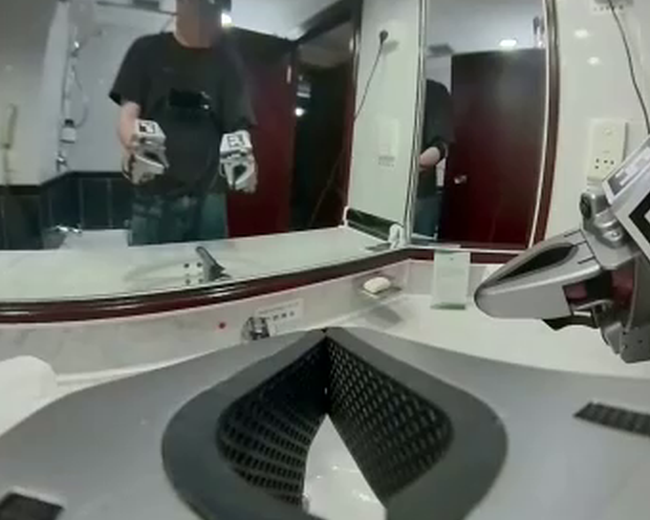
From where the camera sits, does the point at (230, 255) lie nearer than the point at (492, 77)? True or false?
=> True
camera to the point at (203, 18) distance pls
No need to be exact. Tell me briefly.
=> About 71 cm from the camera.
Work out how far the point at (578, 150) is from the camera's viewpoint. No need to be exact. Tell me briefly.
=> It's about 55 cm away.
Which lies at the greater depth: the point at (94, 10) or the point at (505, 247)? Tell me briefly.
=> The point at (94, 10) is deeper.
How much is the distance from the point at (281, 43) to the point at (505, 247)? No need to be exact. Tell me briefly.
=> My estimate is 174 cm.
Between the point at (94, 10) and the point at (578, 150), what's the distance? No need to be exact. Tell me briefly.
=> That's roughly 239 cm.
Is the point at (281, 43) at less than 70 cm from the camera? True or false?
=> False
